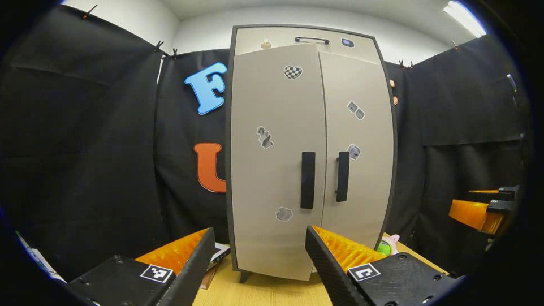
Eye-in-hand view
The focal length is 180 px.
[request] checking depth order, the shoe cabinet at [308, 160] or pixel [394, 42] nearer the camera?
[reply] The shoe cabinet at [308, 160]
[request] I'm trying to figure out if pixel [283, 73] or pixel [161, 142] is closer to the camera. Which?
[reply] Pixel [283, 73]
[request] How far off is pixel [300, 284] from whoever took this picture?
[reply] 50.4 cm
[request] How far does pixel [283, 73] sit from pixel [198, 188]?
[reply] 84.5 cm
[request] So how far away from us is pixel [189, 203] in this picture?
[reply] 95.3 cm
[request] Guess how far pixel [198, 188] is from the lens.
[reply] 95.9 cm
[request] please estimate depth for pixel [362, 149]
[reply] 43.3 cm
